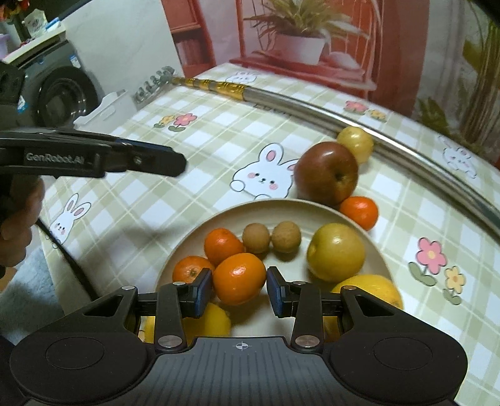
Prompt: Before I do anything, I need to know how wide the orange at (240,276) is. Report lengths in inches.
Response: That'd be about 1.4 inches.

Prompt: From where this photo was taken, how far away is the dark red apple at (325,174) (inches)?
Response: Maybe 7.8 inches.

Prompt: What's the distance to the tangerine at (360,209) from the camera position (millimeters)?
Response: Close to 192 millimeters.

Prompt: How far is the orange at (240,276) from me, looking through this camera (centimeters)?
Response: 13.8 centimeters, roughly.

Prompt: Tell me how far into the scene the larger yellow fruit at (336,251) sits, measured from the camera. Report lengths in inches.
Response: Roughly 6.4 inches.

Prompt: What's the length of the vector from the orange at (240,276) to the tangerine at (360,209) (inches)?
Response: It's about 5.0 inches.

